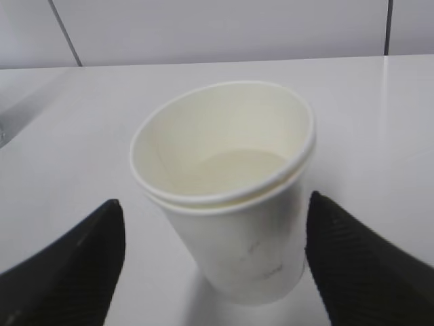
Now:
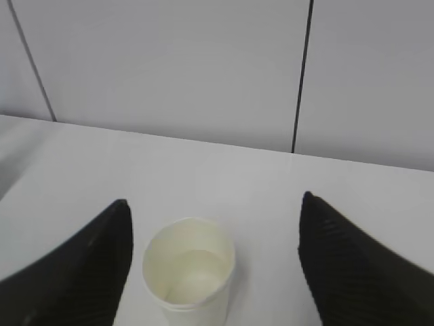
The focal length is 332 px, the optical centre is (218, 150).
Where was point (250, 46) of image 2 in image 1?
out of view
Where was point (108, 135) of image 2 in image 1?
[136, 70]
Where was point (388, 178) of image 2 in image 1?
out of view
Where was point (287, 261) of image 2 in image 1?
[403, 182]
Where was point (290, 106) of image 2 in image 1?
out of view
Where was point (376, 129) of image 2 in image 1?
out of view
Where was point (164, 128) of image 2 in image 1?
[202, 53]
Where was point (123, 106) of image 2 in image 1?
[151, 31]
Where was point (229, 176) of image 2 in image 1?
[291, 89]
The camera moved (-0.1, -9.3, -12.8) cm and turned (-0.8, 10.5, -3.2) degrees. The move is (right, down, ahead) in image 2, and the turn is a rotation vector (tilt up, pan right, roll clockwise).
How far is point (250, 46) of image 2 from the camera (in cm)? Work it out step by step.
Same point in image 1: out of view, so can't triangulate
Depth ≈ 40.4 cm
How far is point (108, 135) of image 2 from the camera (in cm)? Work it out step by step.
Same point in image 1: (136, 70)
Lens distortion: small
Corrected for the turn = (136, 70) rotated by (0.8, -10.5, 3.2) degrees = (72, 53)
Disparity in y = 53 − 135 = -82 px
Pixels from centre = 53 − 150 = -97 px
Depth = (focal length × move down − pixels from centre × move ahead) / disparity = (332 × (-9.3) − (-97) × (-12.8)) / (-82) = (-3087.6 − 1241.6) / (-82) = -4329.2 / (-82) = 52.8 cm
